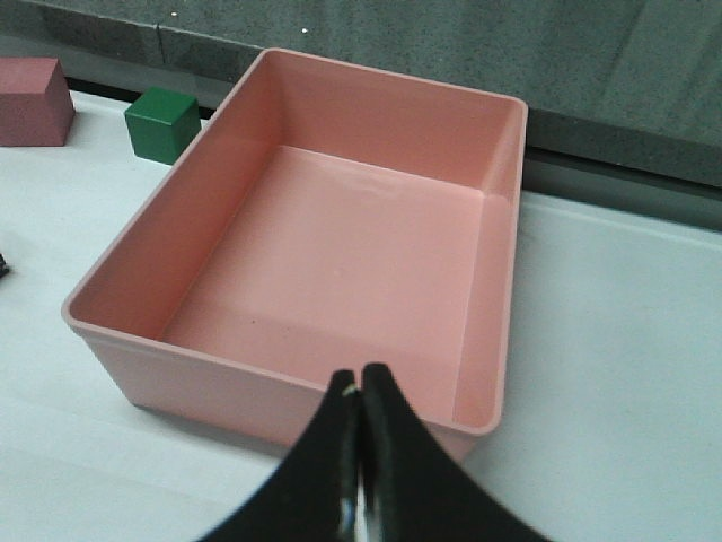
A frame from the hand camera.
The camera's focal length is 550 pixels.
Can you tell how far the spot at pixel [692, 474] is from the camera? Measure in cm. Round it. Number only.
37
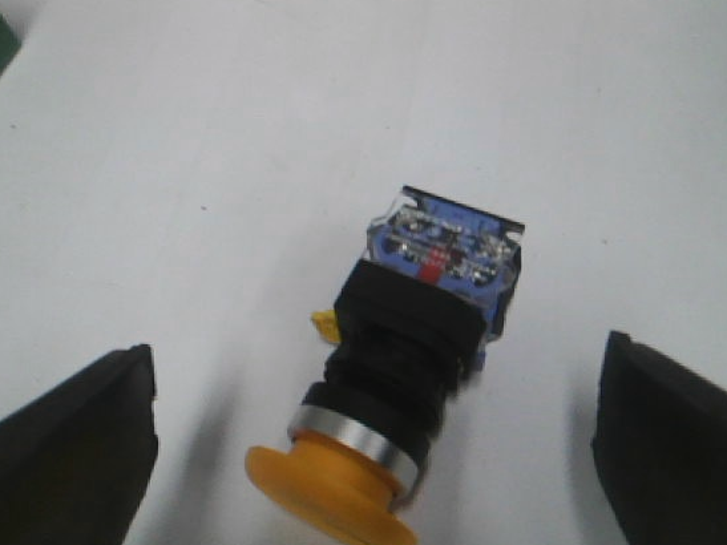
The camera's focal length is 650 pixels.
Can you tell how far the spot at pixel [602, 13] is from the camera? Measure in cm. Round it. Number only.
22
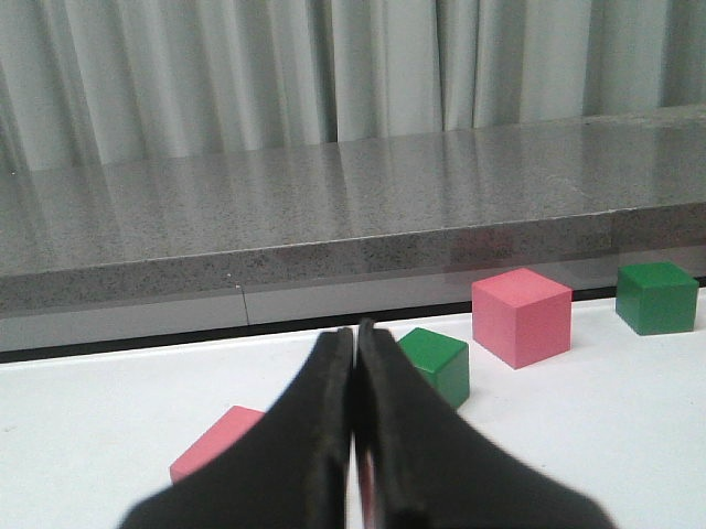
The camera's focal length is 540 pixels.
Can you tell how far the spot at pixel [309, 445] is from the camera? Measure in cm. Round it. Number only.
7
